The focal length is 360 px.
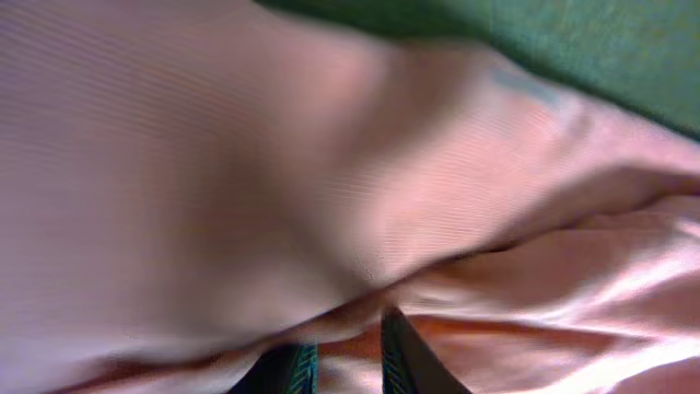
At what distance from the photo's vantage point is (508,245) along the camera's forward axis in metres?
0.122

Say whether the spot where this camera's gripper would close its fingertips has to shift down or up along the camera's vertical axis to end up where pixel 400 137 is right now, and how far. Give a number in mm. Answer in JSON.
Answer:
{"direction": "up", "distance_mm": 49}

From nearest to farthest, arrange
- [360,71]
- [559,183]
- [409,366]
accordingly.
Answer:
[409,366]
[360,71]
[559,183]

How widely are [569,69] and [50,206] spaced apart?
5.32 inches

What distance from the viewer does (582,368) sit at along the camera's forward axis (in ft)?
0.487

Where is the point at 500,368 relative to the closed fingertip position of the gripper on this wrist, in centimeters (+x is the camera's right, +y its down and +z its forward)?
(5.9, 3.2, 4.1)

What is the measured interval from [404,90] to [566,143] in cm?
5.9

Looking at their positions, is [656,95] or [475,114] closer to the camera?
[475,114]

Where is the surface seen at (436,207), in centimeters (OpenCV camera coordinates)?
(2.5, 0.3, 10.4)

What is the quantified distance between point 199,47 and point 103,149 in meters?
0.028

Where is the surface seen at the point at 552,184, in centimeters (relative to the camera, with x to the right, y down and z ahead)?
(6.6, -0.4, 11.5)

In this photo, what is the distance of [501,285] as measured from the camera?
120 mm

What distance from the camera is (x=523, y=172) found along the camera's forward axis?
4.29 inches

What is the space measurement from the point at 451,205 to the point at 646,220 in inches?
3.37

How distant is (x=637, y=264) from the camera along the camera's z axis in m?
0.128

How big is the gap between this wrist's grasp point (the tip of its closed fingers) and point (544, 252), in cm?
7.6

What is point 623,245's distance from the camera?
127mm

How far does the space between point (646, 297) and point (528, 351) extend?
54 mm

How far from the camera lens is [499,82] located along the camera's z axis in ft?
0.312

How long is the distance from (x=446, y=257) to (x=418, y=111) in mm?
50

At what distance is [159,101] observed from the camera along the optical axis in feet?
0.235

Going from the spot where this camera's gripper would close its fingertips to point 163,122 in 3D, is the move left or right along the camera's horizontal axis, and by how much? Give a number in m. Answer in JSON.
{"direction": "left", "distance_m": 0.038}

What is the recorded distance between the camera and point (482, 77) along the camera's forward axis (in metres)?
0.093

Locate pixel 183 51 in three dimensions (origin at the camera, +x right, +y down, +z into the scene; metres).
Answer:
(-0.033, -0.029, 0.070)

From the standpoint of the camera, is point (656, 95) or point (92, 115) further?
point (656, 95)

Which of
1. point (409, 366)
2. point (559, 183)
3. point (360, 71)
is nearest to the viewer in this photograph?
point (409, 366)

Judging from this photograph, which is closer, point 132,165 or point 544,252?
point 132,165
